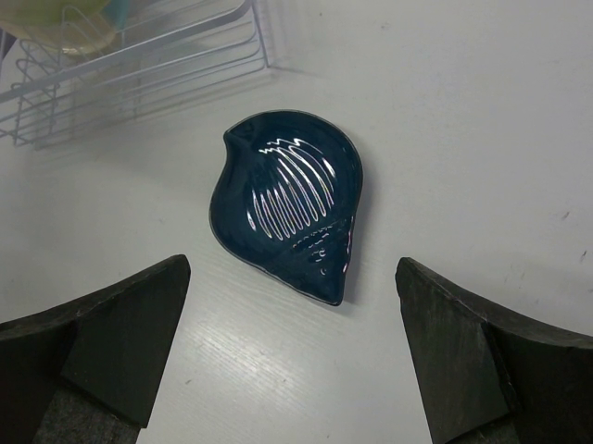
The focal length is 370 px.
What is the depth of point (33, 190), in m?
0.482
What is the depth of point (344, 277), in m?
0.320
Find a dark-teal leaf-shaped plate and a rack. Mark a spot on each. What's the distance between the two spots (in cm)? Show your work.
Dark-teal leaf-shaped plate: at (284, 203), depth ≈ 35.3 cm
Rack: at (176, 48), depth ≈ 48.4 cm
Gap across the image ≈ 26.3 cm
Depth gap = 48.4 − 35.3 = 13.1 cm
Distance = √(gap across the image² + depth gap²) = √(26.3² + 13.1²) = 29.4 cm
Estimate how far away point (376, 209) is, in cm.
35.7
